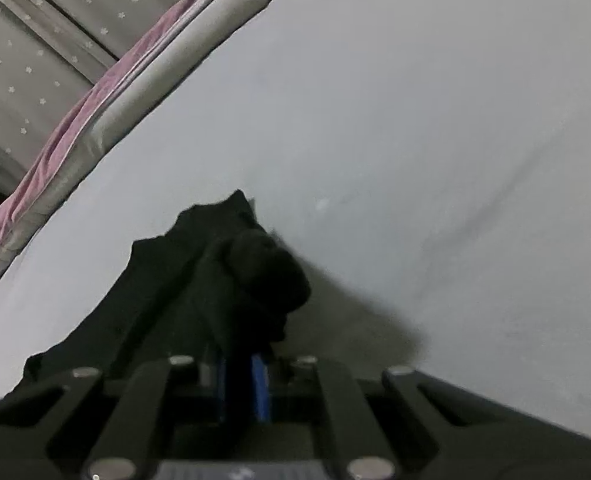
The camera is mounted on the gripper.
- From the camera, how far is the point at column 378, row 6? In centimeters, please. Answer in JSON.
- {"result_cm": 37.9}
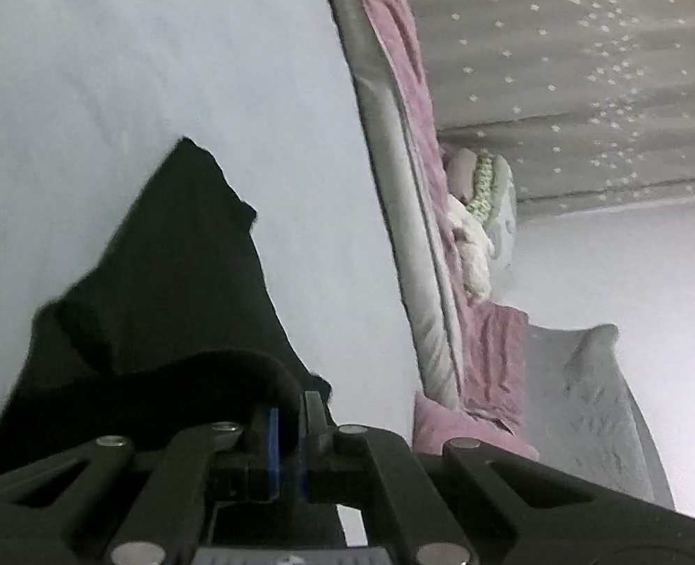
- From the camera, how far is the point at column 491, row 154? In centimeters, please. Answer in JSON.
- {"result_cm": 242.8}
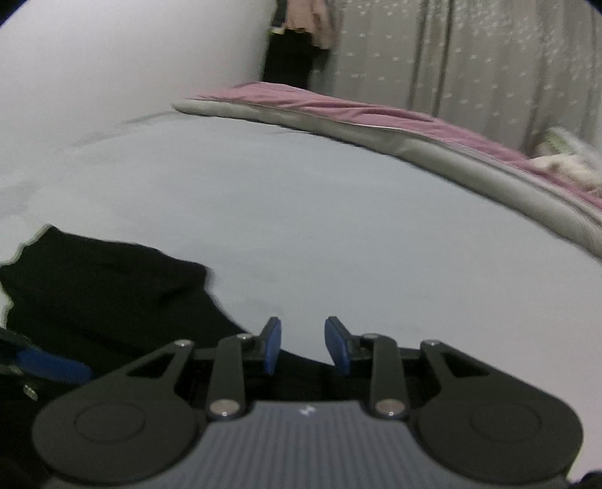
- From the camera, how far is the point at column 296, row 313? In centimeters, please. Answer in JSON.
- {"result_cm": 21.4}
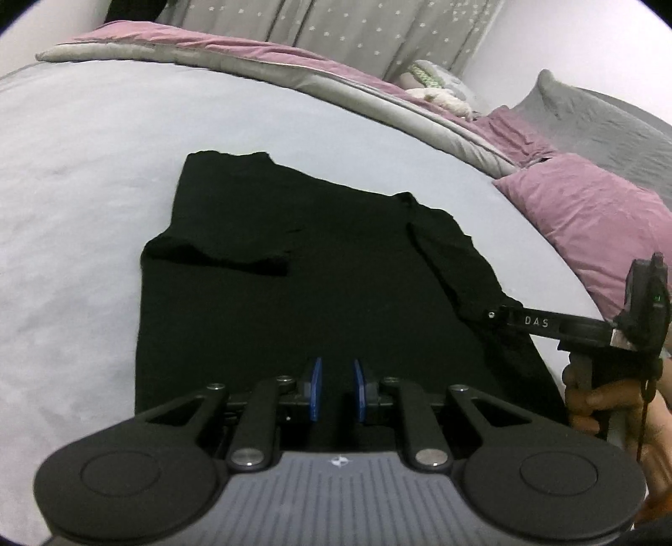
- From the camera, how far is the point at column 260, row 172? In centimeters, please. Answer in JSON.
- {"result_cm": 31.4}
